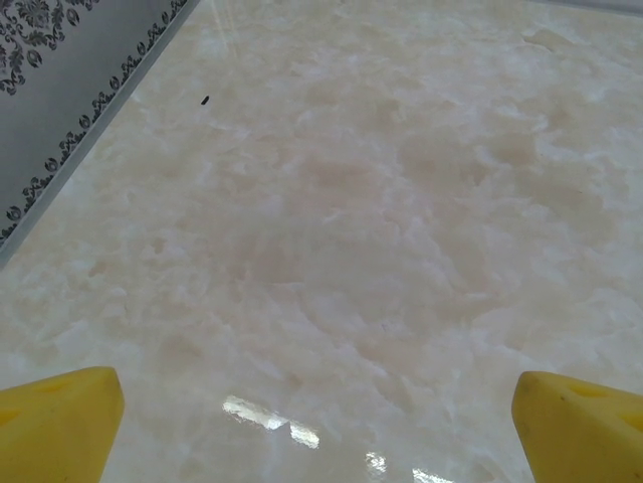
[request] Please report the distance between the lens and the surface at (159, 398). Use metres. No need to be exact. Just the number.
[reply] 0.26
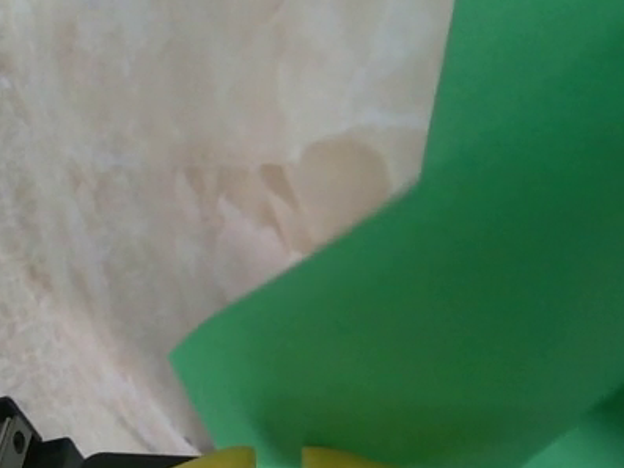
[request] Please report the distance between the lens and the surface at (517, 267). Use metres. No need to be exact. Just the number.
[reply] 0.09
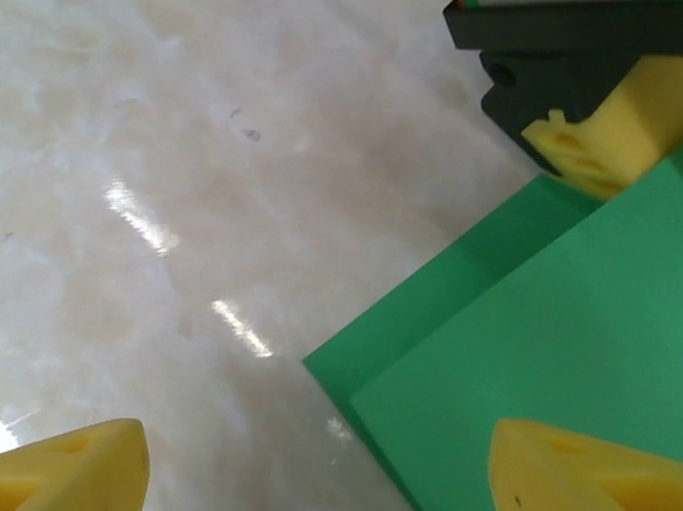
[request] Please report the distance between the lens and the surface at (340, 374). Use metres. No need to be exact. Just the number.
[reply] 0.16
